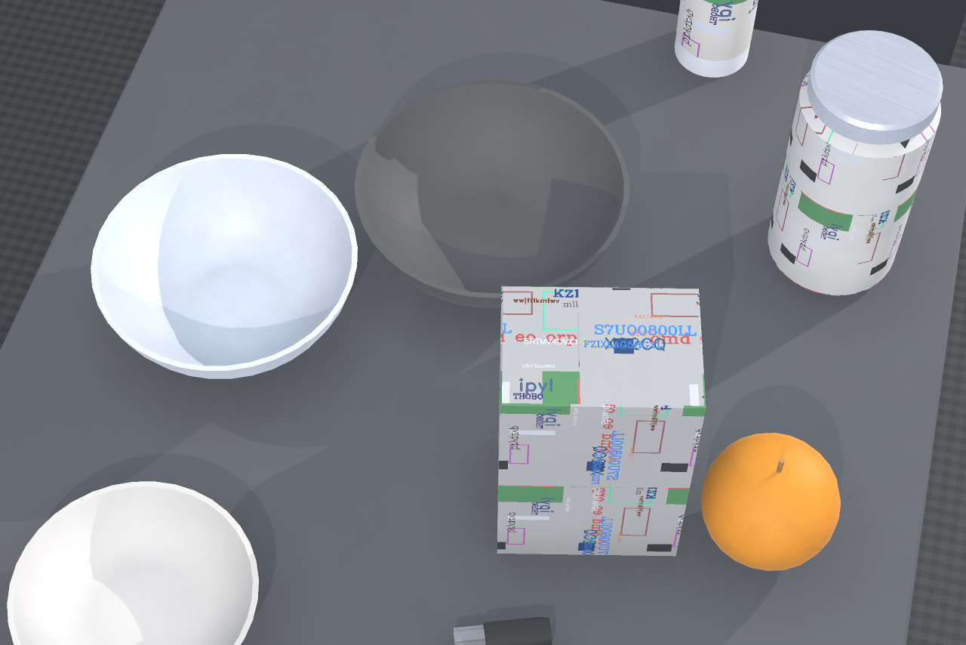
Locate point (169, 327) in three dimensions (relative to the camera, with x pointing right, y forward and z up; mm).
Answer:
(-172, 1002, -3)

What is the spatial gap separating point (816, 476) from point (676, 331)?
0.393ft

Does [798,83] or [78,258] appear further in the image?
[798,83]

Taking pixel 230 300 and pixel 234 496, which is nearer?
pixel 234 496

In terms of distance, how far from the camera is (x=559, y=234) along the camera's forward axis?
1037 millimetres

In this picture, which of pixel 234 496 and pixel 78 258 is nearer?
pixel 234 496

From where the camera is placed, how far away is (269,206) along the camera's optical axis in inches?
40.34

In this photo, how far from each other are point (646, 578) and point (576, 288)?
0.566 ft

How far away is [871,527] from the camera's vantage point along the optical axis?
3.088 ft

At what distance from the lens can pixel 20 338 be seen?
1.00 meters

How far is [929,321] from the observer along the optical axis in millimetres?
1012

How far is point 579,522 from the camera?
90.1 cm

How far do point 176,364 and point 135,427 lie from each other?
2.26 inches

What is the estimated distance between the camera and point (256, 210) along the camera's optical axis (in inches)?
40.44

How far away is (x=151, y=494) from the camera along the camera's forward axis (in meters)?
0.92

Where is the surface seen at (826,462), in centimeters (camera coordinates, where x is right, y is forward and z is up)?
(17.0, 90.4, -6.9)

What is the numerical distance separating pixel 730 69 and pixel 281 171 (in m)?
0.29

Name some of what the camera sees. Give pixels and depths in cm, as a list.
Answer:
- jar (854,161): 91.6 cm
- box (598,418): 81.7 cm
